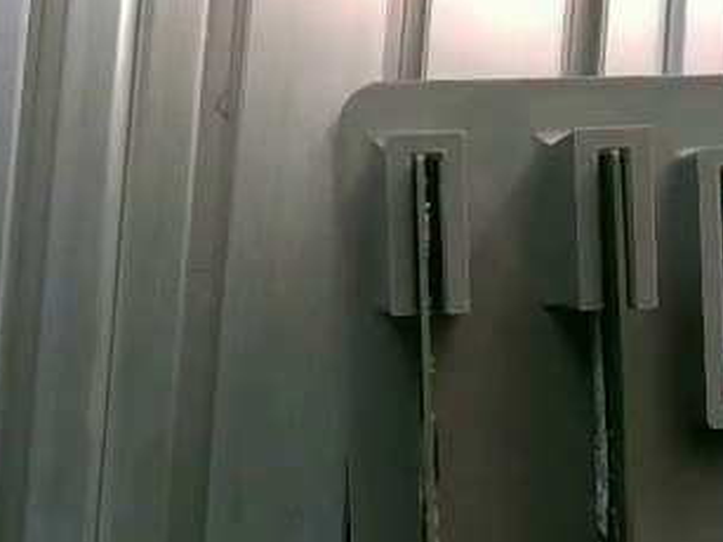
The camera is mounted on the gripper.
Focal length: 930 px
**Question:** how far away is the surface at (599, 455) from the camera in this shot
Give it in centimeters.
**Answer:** 19.3 cm

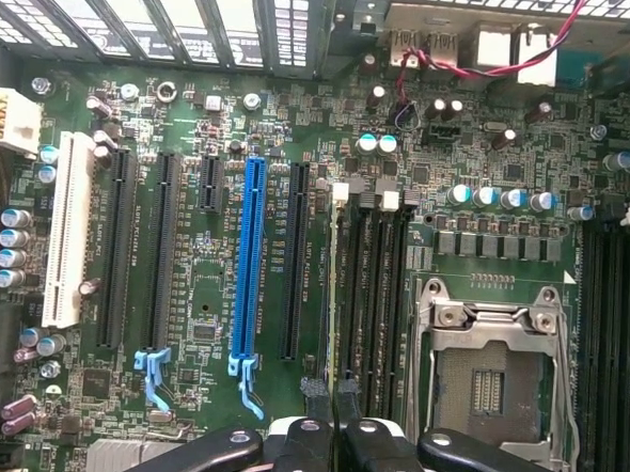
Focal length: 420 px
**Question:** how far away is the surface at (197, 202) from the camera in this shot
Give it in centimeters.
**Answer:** 19.8 cm

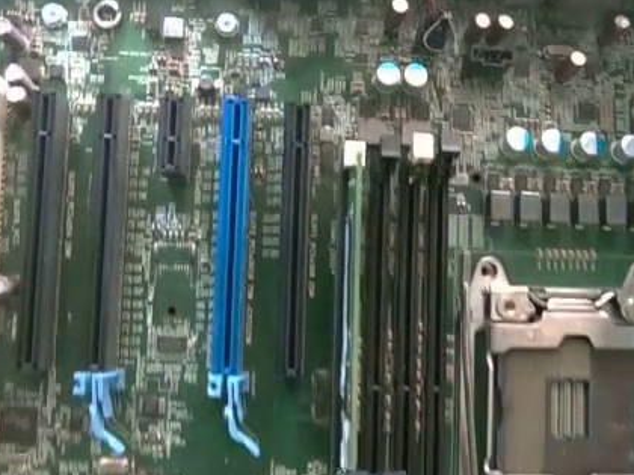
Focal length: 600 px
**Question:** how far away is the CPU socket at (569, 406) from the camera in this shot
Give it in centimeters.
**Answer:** 19.8 cm

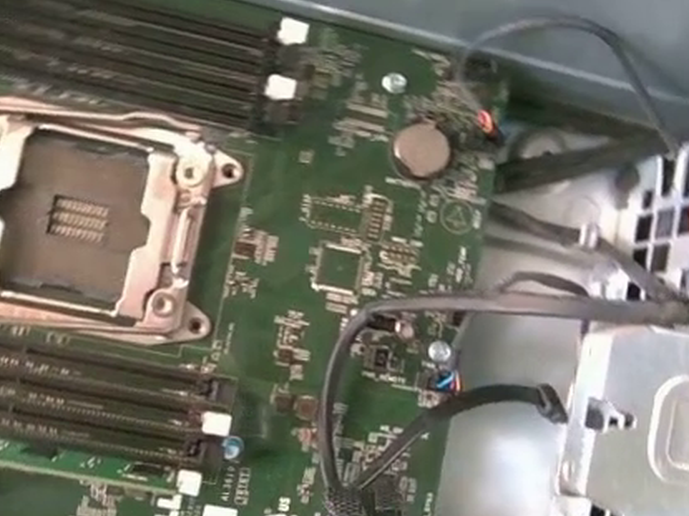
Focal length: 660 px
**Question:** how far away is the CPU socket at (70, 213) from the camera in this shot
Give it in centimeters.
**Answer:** 22.6 cm

